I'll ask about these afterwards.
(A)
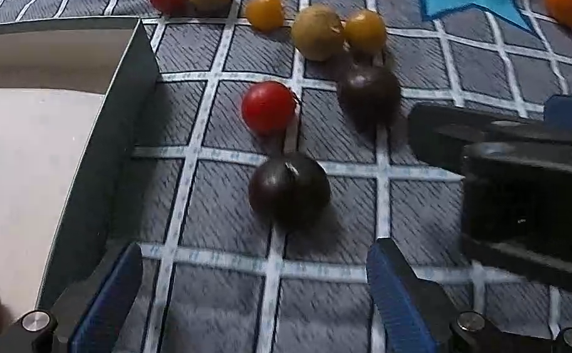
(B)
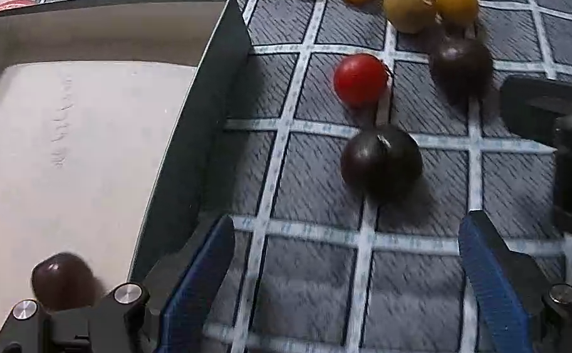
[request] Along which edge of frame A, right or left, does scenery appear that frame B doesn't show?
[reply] Right.
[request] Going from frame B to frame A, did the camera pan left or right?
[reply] Right.
